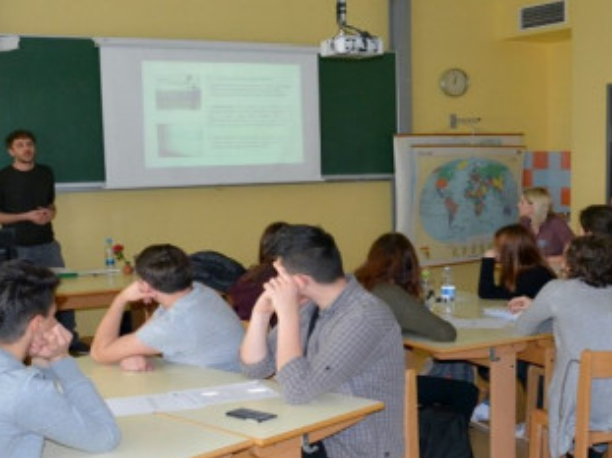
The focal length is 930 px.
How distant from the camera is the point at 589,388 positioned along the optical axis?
3.62m

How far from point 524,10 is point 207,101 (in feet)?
10.9

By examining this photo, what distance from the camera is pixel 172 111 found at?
7.75 meters

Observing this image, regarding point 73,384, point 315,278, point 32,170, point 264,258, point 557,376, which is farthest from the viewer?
point 32,170

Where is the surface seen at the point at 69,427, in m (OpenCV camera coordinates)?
(-0.61, 0.52, 2.41)

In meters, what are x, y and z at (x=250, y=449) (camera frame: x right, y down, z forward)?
(-0.17, 0.68, 2.83)

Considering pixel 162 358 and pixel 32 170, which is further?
pixel 32 170

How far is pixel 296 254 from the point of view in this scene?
3.28m

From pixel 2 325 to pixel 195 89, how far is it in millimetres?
5502

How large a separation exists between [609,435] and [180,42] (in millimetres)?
5104

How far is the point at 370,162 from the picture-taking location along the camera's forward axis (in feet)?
28.7

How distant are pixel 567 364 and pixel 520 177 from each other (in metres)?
5.75

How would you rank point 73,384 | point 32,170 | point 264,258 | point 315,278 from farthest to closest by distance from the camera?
point 32,170 > point 264,258 > point 315,278 > point 73,384

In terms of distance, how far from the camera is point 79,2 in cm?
744

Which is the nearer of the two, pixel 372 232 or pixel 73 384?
pixel 73 384

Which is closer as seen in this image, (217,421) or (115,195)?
(217,421)

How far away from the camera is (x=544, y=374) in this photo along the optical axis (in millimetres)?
4675

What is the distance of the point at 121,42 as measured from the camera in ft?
24.5

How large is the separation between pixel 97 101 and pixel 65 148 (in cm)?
46

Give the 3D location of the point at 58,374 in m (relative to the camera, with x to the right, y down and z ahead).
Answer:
(-0.71, 0.42, 2.66)

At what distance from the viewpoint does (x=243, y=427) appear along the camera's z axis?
2795 millimetres

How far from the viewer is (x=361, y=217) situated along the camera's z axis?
8831 millimetres

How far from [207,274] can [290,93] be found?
10.5 feet
